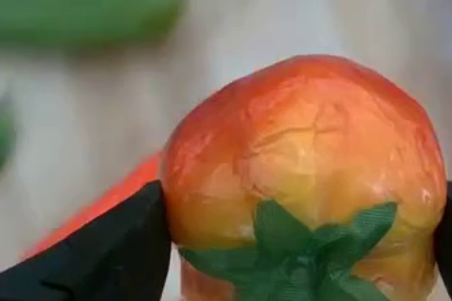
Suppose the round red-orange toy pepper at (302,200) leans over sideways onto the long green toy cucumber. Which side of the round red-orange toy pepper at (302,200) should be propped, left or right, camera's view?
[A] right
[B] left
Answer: B
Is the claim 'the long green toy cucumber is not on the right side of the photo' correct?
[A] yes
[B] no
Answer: A
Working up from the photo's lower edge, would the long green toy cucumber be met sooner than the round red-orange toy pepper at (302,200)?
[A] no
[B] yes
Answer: A
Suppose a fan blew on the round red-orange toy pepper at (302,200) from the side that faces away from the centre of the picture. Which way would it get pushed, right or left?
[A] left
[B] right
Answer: A
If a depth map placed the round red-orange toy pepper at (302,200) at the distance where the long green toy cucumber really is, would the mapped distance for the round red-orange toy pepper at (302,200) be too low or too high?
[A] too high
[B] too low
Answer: A
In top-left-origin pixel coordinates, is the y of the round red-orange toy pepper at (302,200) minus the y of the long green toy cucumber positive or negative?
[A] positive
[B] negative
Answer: A
